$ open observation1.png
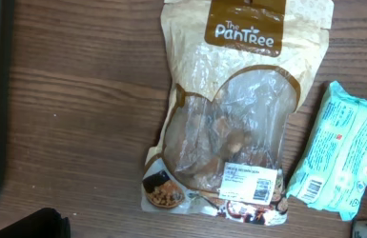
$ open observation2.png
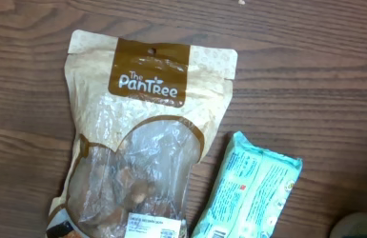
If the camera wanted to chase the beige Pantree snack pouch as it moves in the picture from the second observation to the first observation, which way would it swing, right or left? right
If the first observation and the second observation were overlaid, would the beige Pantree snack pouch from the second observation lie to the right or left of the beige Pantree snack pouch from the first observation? left
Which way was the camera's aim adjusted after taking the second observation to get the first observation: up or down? down
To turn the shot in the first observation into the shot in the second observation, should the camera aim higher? yes
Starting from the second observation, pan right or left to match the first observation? left
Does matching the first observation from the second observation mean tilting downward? yes
